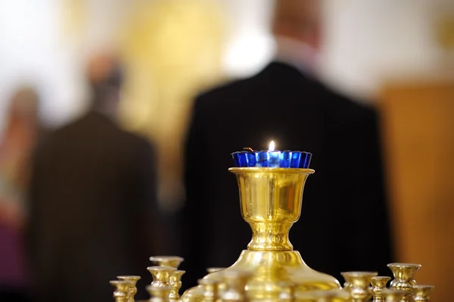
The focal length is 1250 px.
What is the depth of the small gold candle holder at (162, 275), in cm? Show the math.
Endpoints: (147, 269), (176, 269)
True size: about 2.6 cm
Apparent size = 176 - 147 = 29 px
Distance = focal length * true size / apparent size = 1250 * 2.6 / 29 = 112.1 cm
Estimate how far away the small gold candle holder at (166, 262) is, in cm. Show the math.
Endpoints: (149, 257), (181, 262)
True size: about 3.2 cm
Apparent size = sqrt((181 - 149)^2 + (262 - 257)^2) = 32 px
Distance = focal length * true size / apparent size = 1250 * 3.2 / 32 = 125.0 cm
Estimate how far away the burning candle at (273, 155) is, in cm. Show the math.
Endpoints: (273, 140), (272, 167)
True size: about 2.4 cm
Apparent size = sqrt((273 - 272)^2 + (167 - 140)^2) = 27 px
Distance = focal length * true size / apparent size = 1250 * 2.4 / 27 = 111.1 cm
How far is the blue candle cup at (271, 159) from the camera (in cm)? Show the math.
Endpoints: (232, 158), (311, 160)
True size: about 7.0 cm
Apparent size = sqrt((311 - 232)^2 + (160 - 158)^2) = 79 px
Distance = focal length * true size / apparent size = 1250 * 7.0 / 79 = 110.8 cm
